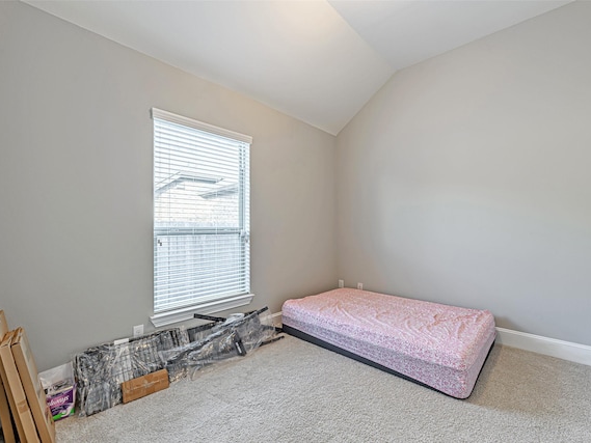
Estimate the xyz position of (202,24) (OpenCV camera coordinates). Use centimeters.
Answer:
(-73, -155, 232)

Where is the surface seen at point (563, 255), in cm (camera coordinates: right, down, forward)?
(241, 31, 256)

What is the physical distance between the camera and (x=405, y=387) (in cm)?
215

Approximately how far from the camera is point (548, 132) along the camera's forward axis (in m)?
2.63

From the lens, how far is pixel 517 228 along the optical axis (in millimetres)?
2794

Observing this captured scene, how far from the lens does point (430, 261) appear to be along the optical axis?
3362 mm

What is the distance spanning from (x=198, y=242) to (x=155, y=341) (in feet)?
2.96

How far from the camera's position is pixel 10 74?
184 cm

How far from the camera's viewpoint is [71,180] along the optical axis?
2.06m

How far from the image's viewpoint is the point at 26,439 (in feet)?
4.82

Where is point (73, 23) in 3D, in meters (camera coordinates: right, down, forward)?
(-1.53, -1.37, 2.06)

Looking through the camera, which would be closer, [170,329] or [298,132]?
[170,329]

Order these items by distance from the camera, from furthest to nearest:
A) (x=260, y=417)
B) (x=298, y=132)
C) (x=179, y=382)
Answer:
(x=298, y=132)
(x=179, y=382)
(x=260, y=417)

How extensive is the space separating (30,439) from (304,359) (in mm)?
1808

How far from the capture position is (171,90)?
2.55 metres

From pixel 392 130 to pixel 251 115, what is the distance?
1786 mm

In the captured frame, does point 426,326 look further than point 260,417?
Yes

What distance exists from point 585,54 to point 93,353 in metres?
4.60

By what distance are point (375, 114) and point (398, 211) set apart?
1.33 meters

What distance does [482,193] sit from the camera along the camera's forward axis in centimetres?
301

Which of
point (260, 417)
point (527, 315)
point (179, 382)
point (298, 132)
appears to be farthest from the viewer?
point (298, 132)

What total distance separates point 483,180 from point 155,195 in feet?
10.5

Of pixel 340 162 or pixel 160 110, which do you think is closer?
pixel 160 110
